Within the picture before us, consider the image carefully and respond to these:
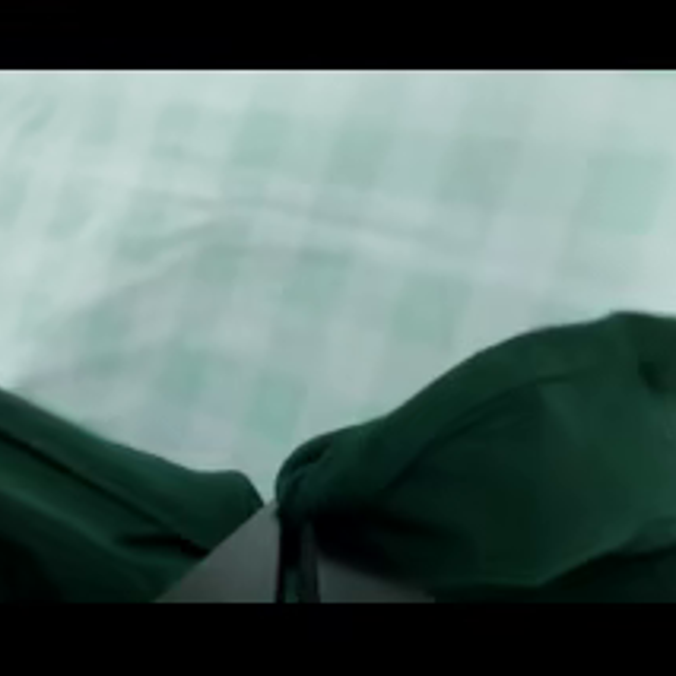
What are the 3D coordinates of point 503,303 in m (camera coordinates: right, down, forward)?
(0.087, -0.018, 0.392)

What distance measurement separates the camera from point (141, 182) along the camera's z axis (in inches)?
18.03

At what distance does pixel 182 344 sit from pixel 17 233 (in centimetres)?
15.2

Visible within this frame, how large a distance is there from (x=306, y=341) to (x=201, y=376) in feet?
0.216

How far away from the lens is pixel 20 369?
1.546 ft

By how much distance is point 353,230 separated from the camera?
0.429m

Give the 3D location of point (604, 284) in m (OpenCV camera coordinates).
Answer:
(0.133, -0.027, 0.377)

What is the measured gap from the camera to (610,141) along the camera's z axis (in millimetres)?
388

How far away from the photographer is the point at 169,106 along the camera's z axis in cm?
46.2

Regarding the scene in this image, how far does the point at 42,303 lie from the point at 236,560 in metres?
0.376

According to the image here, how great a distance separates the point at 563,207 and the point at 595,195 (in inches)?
0.62

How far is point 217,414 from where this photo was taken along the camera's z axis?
1.371ft

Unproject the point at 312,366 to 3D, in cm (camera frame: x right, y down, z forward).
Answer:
(-1.5, 1.6, 41.6)

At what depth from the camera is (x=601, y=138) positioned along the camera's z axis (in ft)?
1.280

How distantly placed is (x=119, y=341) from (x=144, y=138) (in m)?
0.131

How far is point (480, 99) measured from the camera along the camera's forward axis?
41.9 cm

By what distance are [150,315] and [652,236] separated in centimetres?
28.0

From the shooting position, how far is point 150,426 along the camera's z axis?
0.427m
